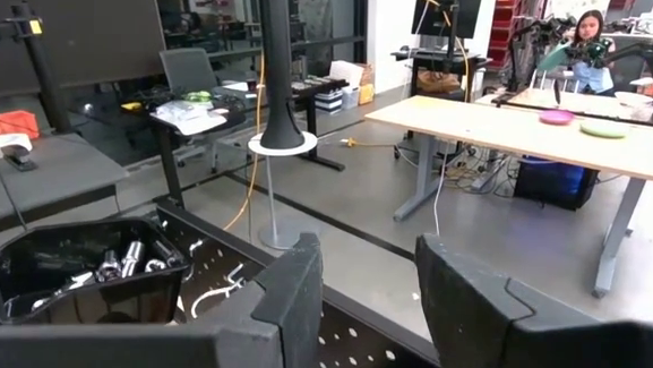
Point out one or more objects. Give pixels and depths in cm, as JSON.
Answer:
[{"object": "black bin", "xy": [75, 276], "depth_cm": 30.1}]

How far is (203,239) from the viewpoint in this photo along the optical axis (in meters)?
0.30

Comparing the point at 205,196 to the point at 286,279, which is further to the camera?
the point at 205,196

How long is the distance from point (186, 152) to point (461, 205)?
97.03 inches

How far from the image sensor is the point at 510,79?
2874mm

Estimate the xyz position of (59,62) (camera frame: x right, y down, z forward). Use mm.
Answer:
(-1987, -901, 2753)

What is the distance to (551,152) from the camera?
5.675 feet

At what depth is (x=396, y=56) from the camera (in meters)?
3.14

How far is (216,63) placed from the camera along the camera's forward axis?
3.65 metres

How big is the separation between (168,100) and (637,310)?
290.0 centimetres

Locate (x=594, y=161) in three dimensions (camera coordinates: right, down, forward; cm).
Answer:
(121.7, -10.3, 161.8)

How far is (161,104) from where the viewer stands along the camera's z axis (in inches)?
93.27

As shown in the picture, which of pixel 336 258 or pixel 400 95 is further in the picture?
pixel 400 95

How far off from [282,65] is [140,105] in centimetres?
113.3

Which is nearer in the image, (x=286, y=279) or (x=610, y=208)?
(x=286, y=279)

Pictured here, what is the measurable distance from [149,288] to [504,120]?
233.9 centimetres

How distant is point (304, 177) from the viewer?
10.530 ft

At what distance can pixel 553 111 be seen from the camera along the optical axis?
7.335 feet
